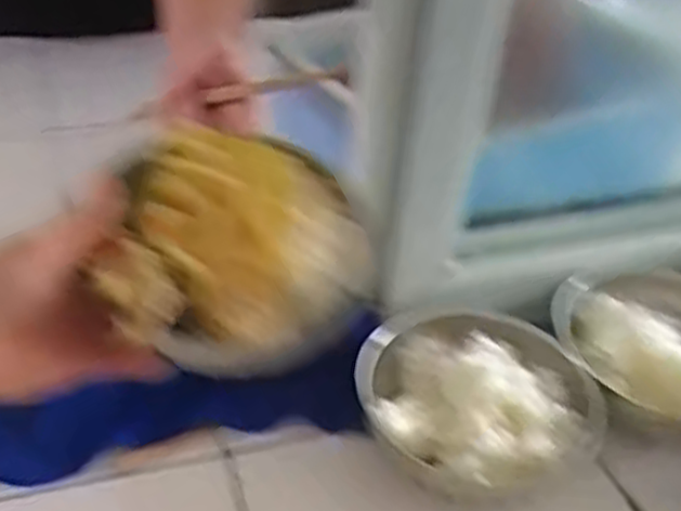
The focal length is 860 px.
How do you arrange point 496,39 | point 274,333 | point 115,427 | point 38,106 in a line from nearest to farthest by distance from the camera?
point 274,333, point 496,39, point 115,427, point 38,106

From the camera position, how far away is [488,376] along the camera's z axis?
56.5 cm

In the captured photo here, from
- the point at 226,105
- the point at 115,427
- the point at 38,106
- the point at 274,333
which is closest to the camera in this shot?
the point at 274,333

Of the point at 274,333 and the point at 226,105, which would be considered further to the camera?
the point at 226,105

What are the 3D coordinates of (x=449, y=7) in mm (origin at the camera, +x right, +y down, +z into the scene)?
(63, -143, 498)

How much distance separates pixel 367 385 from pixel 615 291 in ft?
0.763

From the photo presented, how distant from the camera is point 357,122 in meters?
0.570

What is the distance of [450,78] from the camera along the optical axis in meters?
0.532

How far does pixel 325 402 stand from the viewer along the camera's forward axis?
25.10 inches

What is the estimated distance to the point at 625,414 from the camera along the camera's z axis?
1.924 feet

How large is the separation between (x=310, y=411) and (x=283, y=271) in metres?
0.234

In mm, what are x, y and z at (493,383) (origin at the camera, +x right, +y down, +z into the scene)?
(99, 84, 564)

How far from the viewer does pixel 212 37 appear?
0.777 metres

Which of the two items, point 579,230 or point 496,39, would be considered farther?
point 579,230

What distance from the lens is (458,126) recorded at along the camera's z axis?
1.830ft

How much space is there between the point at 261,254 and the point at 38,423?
237 millimetres

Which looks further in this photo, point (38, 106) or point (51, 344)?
point (38, 106)

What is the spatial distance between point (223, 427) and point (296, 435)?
0.172 ft

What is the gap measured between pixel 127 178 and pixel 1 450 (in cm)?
23.0

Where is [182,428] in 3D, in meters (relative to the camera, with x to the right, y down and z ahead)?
(-0.111, 0.122, 0.607)

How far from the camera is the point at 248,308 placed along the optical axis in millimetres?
422

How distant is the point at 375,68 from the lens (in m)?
0.537
